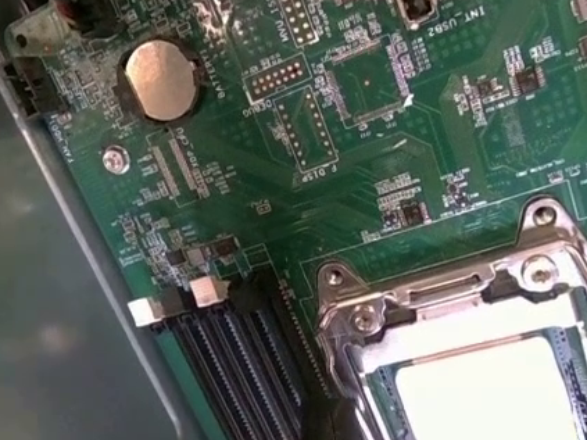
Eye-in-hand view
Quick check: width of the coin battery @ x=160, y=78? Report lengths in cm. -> Around 1.9 centimetres, I'd say.
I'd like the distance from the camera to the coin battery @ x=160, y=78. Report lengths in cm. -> I'd estimate 13.9 centimetres.
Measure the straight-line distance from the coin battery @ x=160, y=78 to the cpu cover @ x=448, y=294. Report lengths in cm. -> Straight line: 9.2 centimetres.
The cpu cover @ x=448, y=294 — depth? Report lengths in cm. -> It's roughly 14.0 centimetres from the lens.
